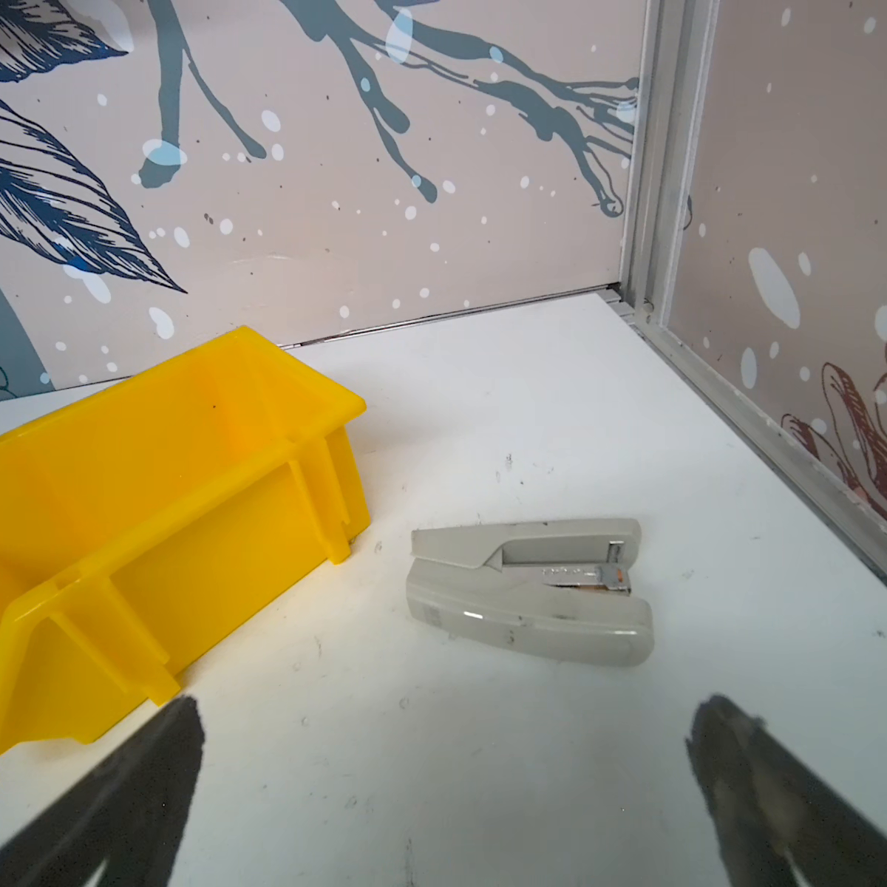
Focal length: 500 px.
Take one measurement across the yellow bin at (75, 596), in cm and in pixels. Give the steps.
Real span ~ 13.2 cm
Edge pixels: (71, 405), (195, 659)
Apparent span = sqrt((195 - 71)**2 + (659 - 405)**2) = 283 px
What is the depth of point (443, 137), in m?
0.415
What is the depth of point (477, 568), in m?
0.212
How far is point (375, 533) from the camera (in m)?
0.270
